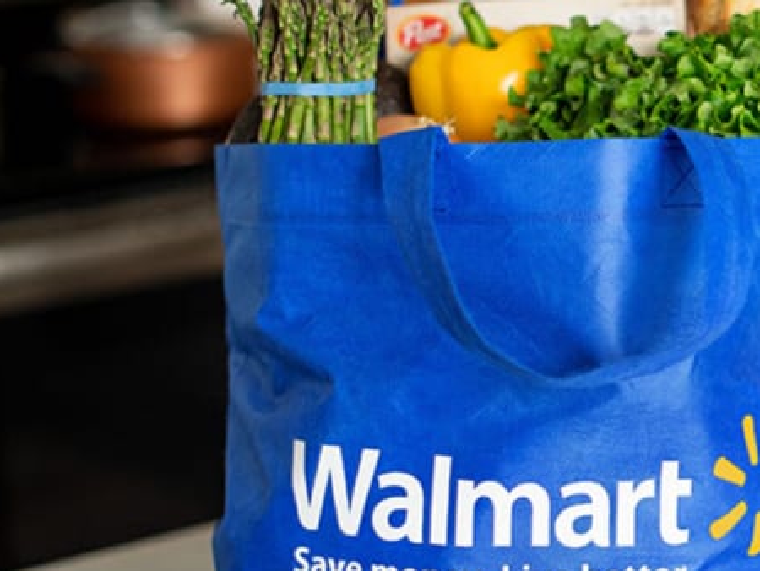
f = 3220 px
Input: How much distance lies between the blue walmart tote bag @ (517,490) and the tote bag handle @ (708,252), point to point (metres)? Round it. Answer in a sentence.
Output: The 3D distance between the blue walmart tote bag @ (517,490) and the tote bag handle @ (708,252) comes to 0.2 metres.
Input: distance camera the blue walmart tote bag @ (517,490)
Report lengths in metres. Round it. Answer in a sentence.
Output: The camera sees the blue walmart tote bag @ (517,490) at a depth of 2.0 metres.
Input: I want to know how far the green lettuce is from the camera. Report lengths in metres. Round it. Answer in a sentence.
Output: The green lettuce has a depth from the camera of 2.1 metres.
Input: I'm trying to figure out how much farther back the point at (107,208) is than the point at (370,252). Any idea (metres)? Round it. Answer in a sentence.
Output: The range offset of the point at (107,208) beyond the point at (370,252) is 1.7 metres.
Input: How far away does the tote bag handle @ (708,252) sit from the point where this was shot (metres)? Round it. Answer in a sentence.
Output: In camera coordinates, the tote bag handle @ (708,252) has a depth of 2.0 metres.
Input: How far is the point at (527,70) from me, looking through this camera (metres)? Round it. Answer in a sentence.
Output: The photo places the point at (527,70) at a depth of 2.2 metres.
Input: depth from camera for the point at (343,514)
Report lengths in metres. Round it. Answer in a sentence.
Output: From the viewpoint of this photo, the point at (343,514) is 2.0 metres away.
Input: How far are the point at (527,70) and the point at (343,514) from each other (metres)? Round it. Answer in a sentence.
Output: The 3D distance between the point at (527,70) and the point at (343,514) comes to 0.3 metres.
